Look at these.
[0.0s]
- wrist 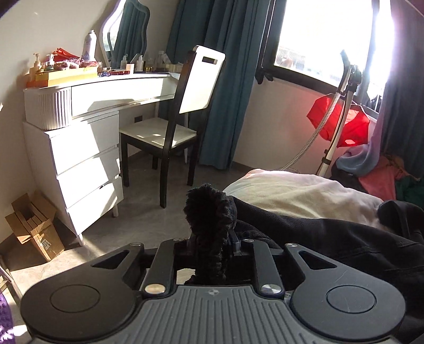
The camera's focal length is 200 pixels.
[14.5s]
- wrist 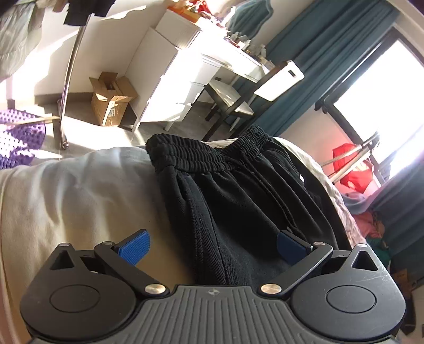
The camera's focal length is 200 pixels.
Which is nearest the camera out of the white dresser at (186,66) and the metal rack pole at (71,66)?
The metal rack pole, by the look of it.
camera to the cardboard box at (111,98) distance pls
That's 92.2 cm.
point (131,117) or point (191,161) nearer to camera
Point (191,161) is closest.
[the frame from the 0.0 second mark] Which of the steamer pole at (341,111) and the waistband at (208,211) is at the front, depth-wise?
The waistband sits closer.
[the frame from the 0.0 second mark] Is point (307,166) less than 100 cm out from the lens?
no
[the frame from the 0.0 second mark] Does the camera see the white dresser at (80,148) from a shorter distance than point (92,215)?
yes
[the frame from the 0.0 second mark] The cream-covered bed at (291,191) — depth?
It's about 34.0 cm away.
